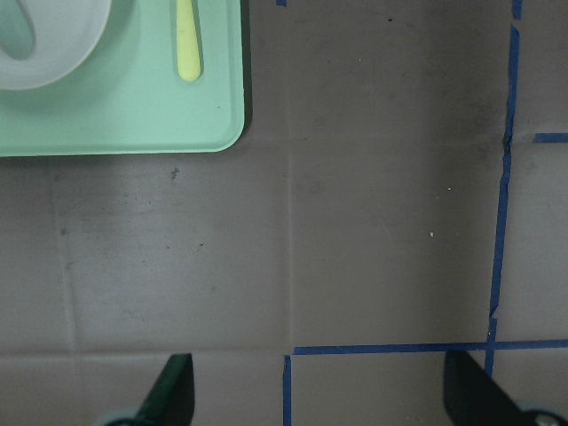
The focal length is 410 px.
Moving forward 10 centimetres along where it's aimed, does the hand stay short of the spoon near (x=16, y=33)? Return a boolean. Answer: True
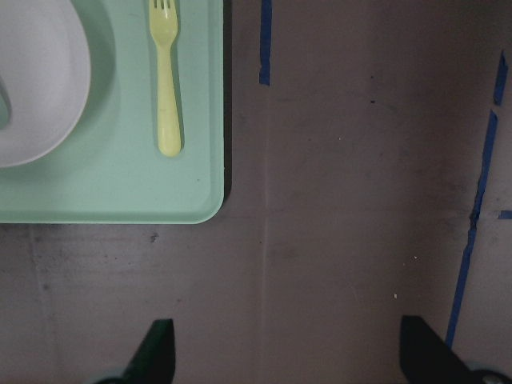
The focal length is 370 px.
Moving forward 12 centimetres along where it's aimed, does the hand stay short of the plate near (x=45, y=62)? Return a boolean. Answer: True
